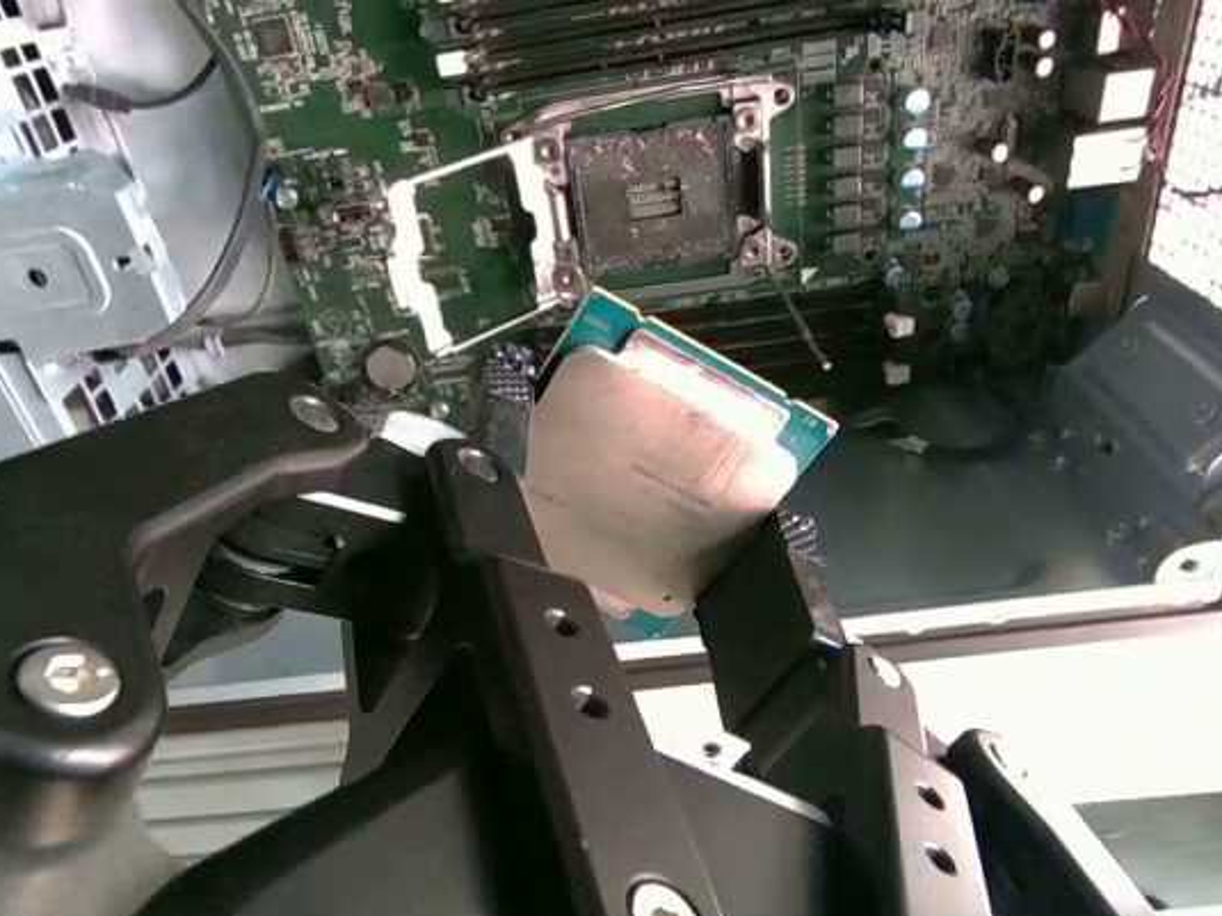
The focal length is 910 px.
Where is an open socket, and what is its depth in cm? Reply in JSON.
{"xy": [654, 193], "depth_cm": 33.1}
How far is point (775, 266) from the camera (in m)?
0.35
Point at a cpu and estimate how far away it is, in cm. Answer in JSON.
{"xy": [688, 448], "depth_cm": 13.7}
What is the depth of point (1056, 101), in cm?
30.7
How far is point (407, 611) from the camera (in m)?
0.11
